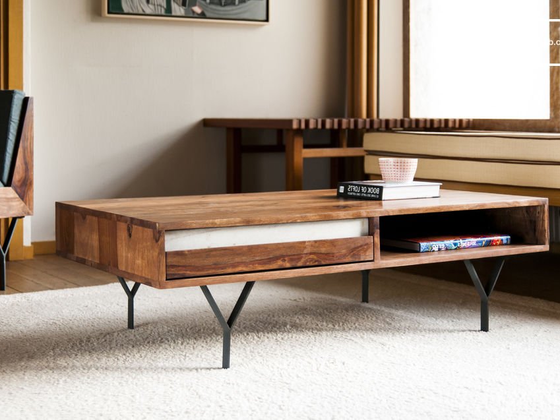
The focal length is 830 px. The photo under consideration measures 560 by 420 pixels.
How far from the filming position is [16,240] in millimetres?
3669

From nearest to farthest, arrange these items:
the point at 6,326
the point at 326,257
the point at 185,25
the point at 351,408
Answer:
the point at 351,408
the point at 326,257
the point at 6,326
the point at 185,25

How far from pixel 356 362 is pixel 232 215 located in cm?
48

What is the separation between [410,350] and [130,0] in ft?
7.87

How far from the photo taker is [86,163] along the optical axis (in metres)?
3.87

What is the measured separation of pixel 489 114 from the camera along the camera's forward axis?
4.14 m

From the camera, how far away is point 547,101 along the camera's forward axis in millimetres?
3792

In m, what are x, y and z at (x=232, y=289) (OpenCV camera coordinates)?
(-0.17, 0.29, 3.03)

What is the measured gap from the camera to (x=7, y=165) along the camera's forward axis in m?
3.01

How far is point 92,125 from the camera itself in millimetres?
3863

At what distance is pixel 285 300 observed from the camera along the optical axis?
279cm

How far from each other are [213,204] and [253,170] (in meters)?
2.14

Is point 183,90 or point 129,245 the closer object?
point 129,245

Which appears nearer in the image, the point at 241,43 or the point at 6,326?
the point at 6,326

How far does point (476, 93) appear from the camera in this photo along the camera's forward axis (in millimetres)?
4199

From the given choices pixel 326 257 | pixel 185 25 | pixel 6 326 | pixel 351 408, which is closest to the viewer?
pixel 351 408

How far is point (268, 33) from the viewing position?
4278mm

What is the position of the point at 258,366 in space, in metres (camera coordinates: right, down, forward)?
(-0.05, 0.37, 1.98)

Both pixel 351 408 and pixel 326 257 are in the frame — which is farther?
pixel 326 257

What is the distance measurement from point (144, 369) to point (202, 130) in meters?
2.32

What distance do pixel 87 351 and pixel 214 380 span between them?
427 mm

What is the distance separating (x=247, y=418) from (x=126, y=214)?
573 mm

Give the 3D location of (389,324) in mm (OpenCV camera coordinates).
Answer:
(321, 334, 2438)
